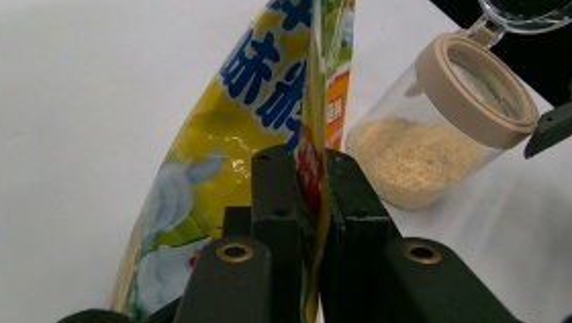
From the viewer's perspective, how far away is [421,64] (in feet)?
0.880

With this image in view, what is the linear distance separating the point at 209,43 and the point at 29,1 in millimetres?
117

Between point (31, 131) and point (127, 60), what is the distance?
8.1 cm

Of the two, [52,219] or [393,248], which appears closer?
[393,248]

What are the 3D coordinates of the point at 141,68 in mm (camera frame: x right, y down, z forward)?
(-90, -58, 274)

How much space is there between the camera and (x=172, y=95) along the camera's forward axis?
273 mm

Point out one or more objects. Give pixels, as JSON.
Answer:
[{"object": "pouch", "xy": [262, 107]}]

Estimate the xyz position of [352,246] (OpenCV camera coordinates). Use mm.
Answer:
(12, 15, 80)

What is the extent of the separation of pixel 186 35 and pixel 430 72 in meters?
0.165

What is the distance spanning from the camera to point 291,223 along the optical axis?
8.0 cm

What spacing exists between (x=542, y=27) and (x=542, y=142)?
81mm

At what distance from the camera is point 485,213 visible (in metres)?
0.361

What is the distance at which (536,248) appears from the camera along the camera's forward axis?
36.6 cm

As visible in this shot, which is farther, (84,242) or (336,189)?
(84,242)

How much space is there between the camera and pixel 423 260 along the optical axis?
7.3cm

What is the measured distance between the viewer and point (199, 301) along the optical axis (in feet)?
0.200

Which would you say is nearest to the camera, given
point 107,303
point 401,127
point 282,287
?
point 282,287

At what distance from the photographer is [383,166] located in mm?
297
